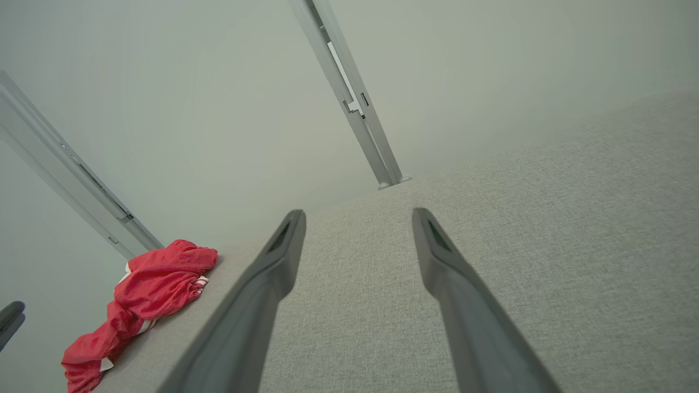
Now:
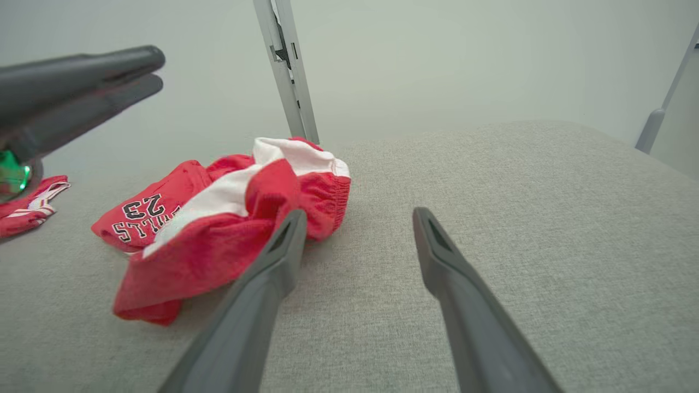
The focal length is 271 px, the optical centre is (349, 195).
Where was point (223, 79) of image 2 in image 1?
[308, 140]
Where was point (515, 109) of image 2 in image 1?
[618, 87]
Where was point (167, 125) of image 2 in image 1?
[270, 189]
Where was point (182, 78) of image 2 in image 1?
[276, 148]
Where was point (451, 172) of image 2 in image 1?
[567, 187]
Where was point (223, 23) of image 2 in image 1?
[300, 94]
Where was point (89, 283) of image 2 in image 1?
hidden
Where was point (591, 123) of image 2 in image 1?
out of view
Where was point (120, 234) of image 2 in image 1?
hidden
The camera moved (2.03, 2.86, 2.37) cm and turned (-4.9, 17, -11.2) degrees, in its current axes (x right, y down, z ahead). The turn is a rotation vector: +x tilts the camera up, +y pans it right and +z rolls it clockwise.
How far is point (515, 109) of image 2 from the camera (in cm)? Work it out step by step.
Match in image 1: (618, 87)
Lens distortion: too large to triangulate
Depth by eye: about 69.2 cm
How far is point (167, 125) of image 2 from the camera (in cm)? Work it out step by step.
Match in image 1: (270, 189)
Lens distortion: small
Corrected for the turn = (270, 189) rotated by (4.9, -17, 11.2) degrees = (176, 137)
Parallax in y = 137 - 125 = 12 px
Pixels from centre = 137 - 195 = -58 px
Depth = (focal length * move down - pixels from centre * move ahead) / parallax = (271 * 2.86 - (-58) * 2.37) / 12 = (775.06 - (-137.46)) / 12 = 912.52 / 12 = 76.0 cm
